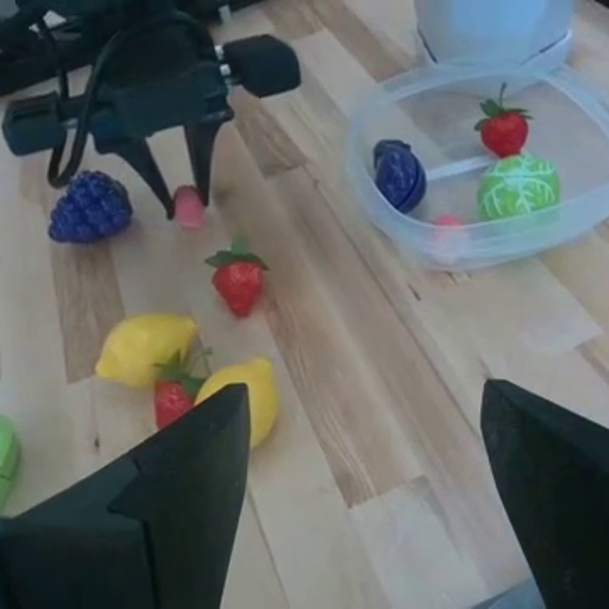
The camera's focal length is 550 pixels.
> From the camera's view, which way should the gripper move to get away from the small pink fruit near (186, 195): right or left?
right
> For the slowest grab of the small pink fruit near (186, 195), should the gripper parked at the right or left edge of the picture be used?
right
